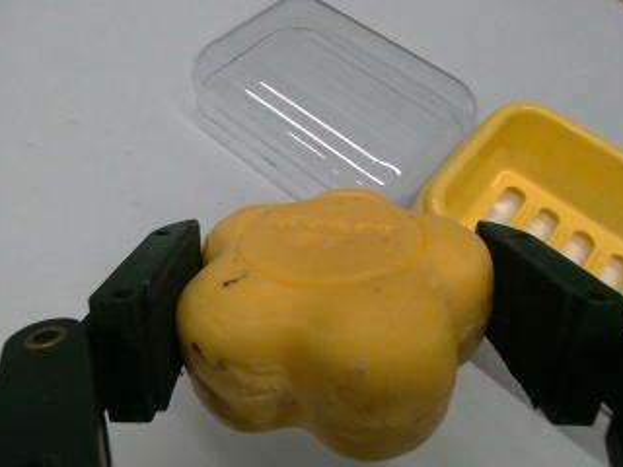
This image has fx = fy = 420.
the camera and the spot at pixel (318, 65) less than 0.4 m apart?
yep
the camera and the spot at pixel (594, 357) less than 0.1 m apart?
yep
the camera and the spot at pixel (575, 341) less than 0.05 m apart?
nope
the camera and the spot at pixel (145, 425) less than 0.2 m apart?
yep
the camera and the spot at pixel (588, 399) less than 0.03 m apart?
nope
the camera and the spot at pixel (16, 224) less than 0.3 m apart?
yep
